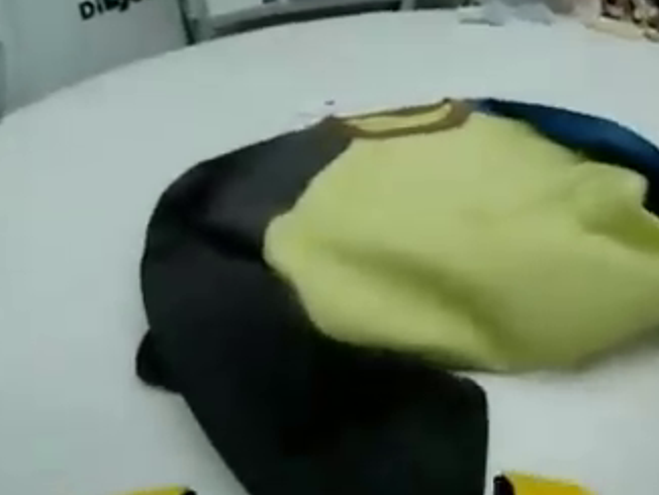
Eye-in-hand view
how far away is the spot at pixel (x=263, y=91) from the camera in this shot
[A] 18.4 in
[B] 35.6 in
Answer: A
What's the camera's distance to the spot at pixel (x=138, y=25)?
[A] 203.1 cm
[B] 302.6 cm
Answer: A
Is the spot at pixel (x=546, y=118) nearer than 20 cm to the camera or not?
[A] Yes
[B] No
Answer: B
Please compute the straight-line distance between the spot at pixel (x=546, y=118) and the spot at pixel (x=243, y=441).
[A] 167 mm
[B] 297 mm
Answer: B
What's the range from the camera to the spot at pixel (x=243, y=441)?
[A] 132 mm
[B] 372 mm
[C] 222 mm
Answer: A
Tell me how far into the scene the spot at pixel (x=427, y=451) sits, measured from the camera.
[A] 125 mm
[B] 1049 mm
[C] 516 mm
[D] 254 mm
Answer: A
